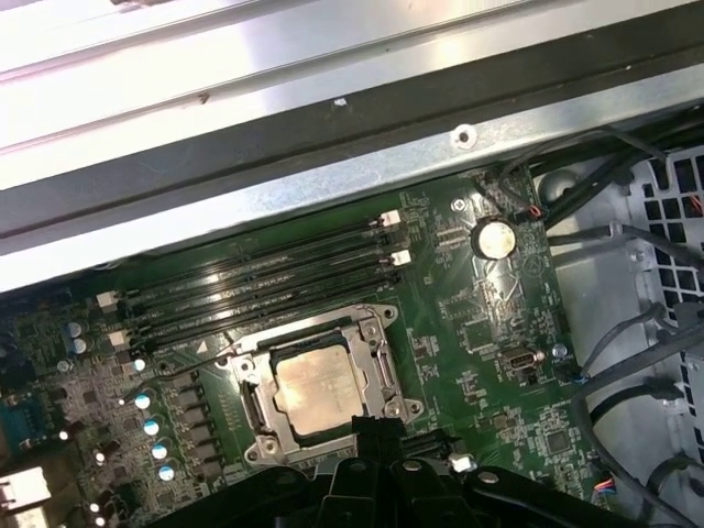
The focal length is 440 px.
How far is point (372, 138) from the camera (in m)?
0.087
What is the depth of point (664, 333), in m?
0.262
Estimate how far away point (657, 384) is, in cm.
26.3
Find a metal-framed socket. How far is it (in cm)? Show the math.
Location: (319, 384)
Opposite edges: (242, 405), (394, 365)
Apparent size = √((394 - 242)² + (405 - 365)²) = 157 px
Actual size ≈ 8.6 cm
Distance from the camera = focal length × actual size / apparent size = 440 × 8.6 / 157 = 24.1 cm
